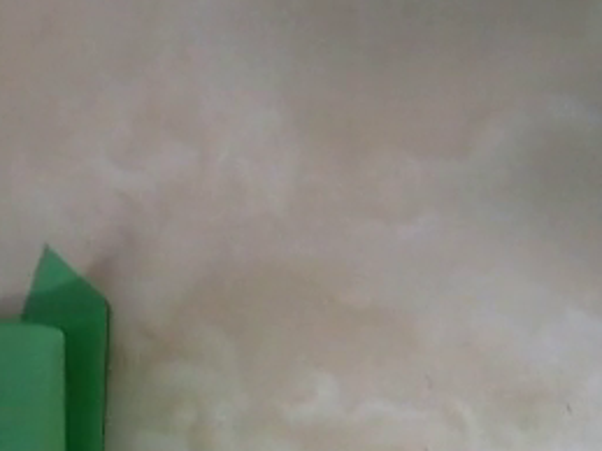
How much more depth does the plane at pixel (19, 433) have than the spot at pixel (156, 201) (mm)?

28 millimetres

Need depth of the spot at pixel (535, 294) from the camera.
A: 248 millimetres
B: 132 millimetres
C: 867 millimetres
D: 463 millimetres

B

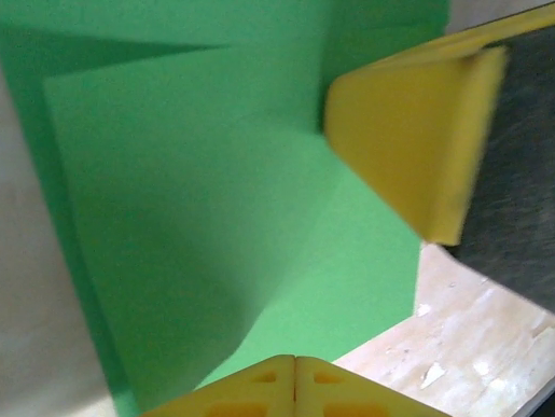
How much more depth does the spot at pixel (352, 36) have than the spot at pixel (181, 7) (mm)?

21 millimetres

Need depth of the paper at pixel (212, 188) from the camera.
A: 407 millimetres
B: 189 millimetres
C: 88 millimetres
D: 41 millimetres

C

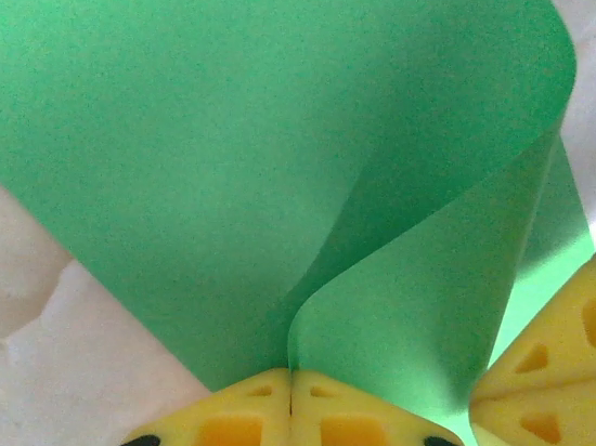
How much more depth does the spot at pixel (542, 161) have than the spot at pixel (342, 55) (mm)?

21 millimetres

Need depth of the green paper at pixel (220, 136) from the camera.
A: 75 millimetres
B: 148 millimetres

A

